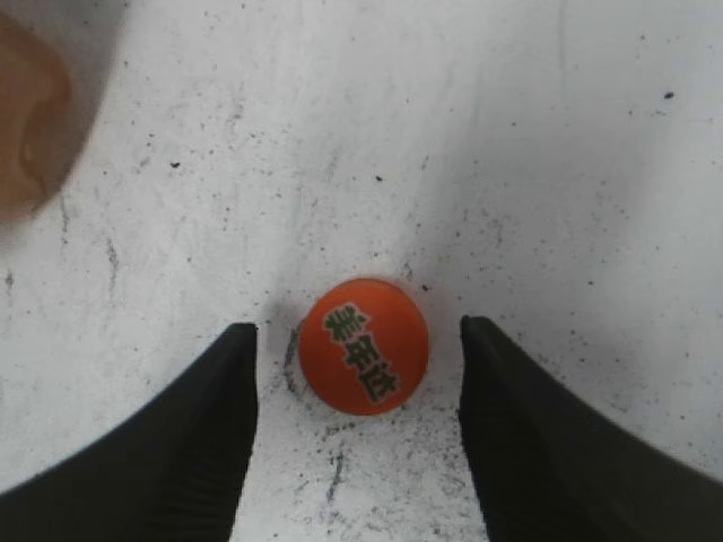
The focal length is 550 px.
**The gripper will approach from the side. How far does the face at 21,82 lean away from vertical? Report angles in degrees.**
10°.

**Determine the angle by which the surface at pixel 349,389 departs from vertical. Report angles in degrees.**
80°.

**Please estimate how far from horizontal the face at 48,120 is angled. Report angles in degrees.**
76°.

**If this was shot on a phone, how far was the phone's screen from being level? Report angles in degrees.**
9°.

